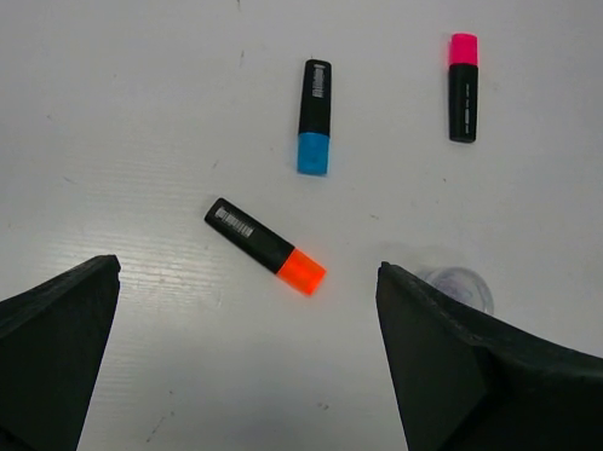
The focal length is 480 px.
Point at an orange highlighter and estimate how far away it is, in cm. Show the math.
Position in the image: (262, 243)
Endpoints: (211, 206), (318, 284)
Span in the image = sqrt((318 - 211)^2 + (284 - 206)^2) = 132 px
True span: about 10.4 cm
Depth = focal length * true span / span in the image = 480 * 10.4 / 132 = 37.8 cm
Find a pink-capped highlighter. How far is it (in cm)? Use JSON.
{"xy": [464, 48], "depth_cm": 44.1}
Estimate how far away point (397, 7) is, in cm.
45.7
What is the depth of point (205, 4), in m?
0.427
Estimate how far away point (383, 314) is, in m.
0.140
